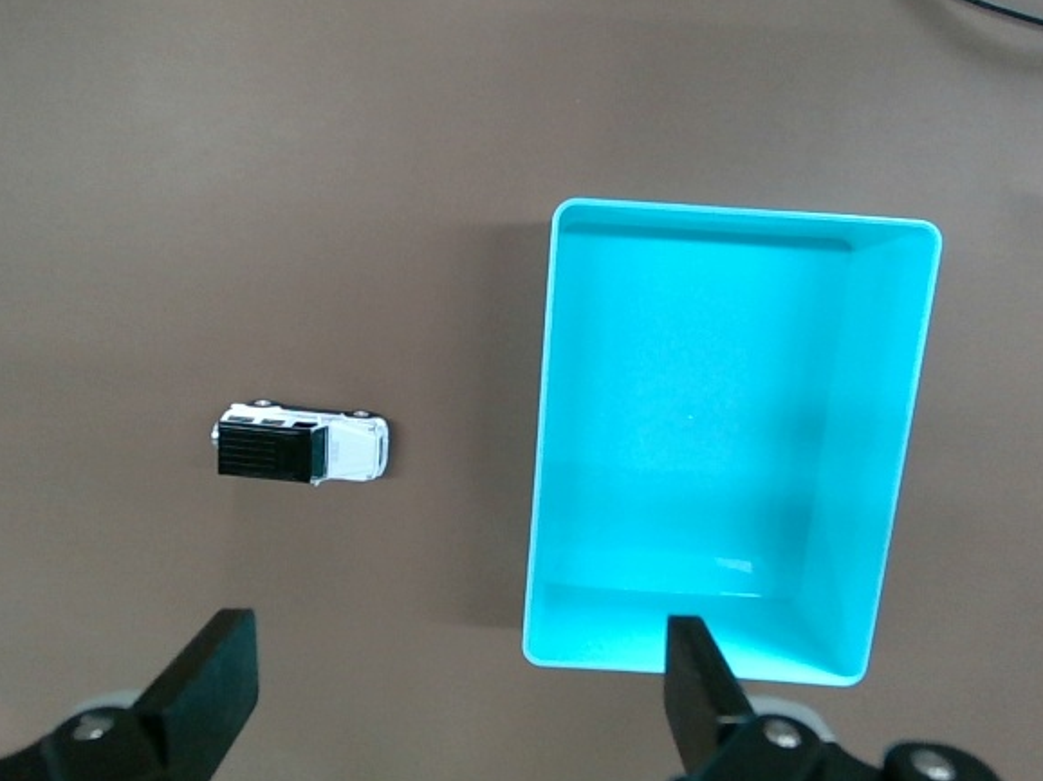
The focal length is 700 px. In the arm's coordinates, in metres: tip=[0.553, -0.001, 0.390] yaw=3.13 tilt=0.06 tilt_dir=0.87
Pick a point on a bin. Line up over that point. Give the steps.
Bin: at (870, 424)
Spot straight below the gripper: (515, 366)
Gap right in the picture ≈ 0.253 m
Gap up in the picture ≈ -0.033 m
Picture right, in the arm's axes = (cos(yaw), sin(yaw)) = (cos(3.13), sin(3.13)) = (-1.000, 0.012)
Picture up, in the arm's axes = (-sin(yaw), cos(yaw)) = (-0.012, -1.000)
Move = gap right * picture right + gap up * picture up = 0.253 * (-1.000, 0.012) + (-0.033) * (-0.012, -1.000) = (-0.253, 0.036) m
New position = tip + move = (0.553, -0.001) + (-0.253, 0.036) = (0.300, 0.035) m
Length of the move = sqrt((-0.253)^2 + 0.036^2) = 0.256 m
Already lined up (within 0.02 m)? 0.256 >= 0.02, so no
